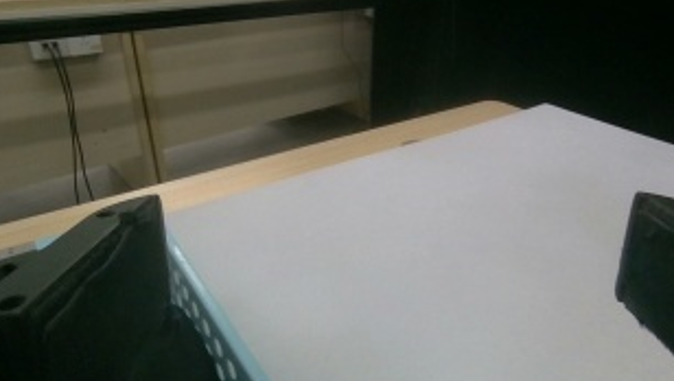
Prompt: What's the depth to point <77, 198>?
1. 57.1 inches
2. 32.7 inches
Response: 1. 57.1 inches

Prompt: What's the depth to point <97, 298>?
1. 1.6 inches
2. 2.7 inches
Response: 2. 2.7 inches

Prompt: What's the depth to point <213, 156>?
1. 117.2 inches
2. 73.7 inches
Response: 2. 73.7 inches

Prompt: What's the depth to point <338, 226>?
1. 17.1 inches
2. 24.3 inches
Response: 1. 17.1 inches

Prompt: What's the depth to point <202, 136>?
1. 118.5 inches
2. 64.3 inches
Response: 2. 64.3 inches

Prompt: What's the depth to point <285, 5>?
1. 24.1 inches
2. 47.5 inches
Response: 2. 47.5 inches

